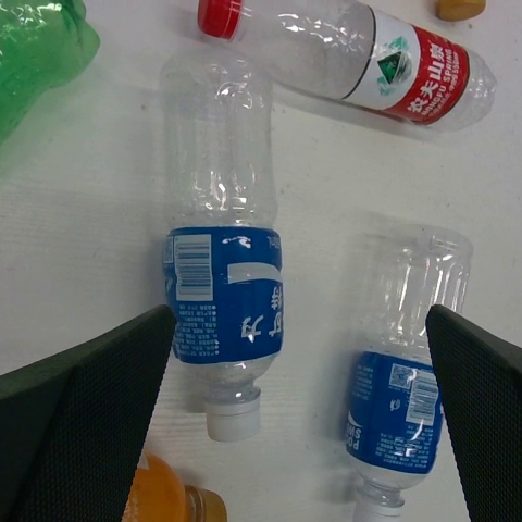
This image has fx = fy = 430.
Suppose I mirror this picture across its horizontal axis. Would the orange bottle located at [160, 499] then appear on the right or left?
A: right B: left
B: left
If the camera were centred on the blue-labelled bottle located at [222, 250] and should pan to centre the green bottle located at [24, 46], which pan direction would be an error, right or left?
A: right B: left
A: right
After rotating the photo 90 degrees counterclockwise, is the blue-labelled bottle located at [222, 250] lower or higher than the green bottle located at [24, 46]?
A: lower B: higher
B: higher
